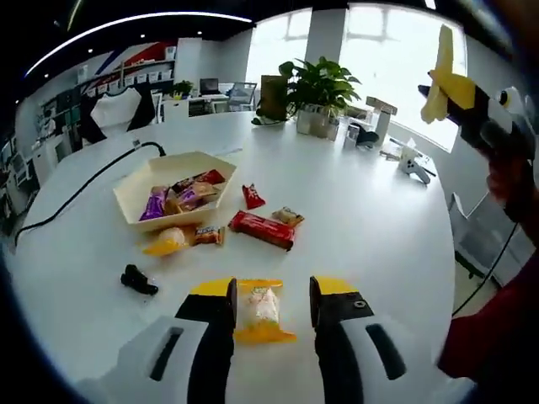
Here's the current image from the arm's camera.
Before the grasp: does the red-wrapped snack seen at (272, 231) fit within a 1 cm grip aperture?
no
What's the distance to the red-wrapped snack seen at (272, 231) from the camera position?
approx. 20.9 cm
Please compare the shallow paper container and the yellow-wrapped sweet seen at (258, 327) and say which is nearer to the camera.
the yellow-wrapped sweet
